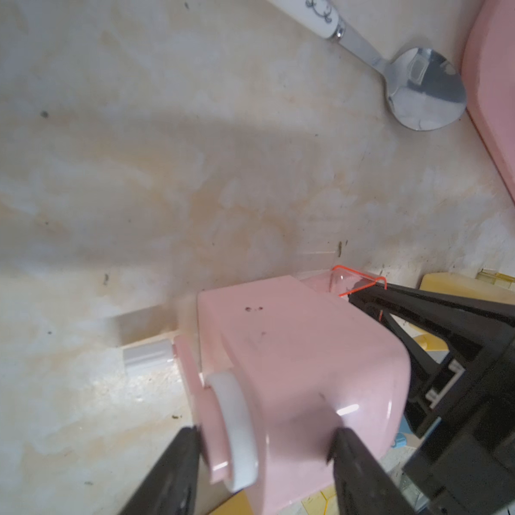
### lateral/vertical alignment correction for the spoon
right 9.3 cm / up 10.0 cm

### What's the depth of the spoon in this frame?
15.7 cm

